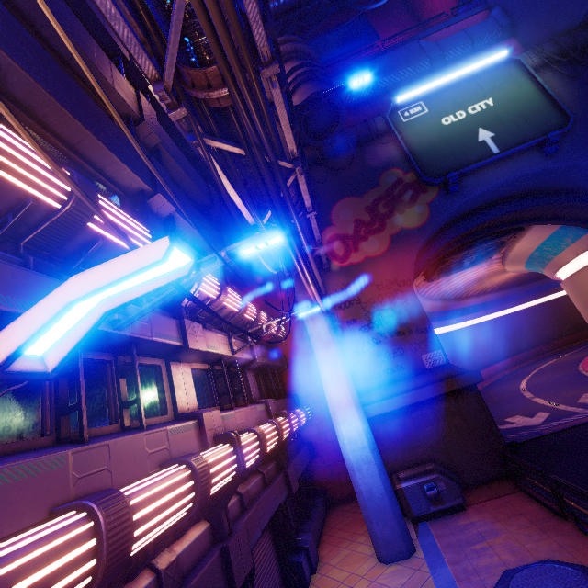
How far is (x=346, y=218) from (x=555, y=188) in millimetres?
11959

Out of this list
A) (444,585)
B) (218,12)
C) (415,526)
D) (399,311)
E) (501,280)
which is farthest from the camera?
(501,280)

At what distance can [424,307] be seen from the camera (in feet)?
114

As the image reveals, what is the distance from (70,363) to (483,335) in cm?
5323

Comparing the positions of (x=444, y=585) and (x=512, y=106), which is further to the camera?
(x=512, y=106)

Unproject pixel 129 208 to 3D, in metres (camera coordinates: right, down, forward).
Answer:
(-4.45, -2.32, 7.93)

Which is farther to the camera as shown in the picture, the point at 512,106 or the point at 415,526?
the point at 512,106

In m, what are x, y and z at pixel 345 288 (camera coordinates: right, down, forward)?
(2.69, -0.31, 15.24)

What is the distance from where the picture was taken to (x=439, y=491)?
10211mm

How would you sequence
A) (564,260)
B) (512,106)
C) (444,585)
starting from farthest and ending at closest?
(564,260), (512,106), (444,585)

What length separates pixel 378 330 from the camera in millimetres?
14312

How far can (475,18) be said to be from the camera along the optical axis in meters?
20.8

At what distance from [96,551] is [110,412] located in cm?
259

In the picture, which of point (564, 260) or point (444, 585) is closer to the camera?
point (444, 585)

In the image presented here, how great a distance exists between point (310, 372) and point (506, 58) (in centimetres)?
2043

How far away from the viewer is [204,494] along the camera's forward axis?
4.75 metres

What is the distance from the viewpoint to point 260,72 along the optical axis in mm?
5473

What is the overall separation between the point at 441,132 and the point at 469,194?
3759 millimetres

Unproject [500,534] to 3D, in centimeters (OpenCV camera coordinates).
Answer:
(578, 674, 824)

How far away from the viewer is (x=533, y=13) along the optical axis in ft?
59.0

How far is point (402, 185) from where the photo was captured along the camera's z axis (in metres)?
16.2

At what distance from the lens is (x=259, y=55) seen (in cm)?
532

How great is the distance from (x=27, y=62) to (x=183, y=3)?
11.7 ft
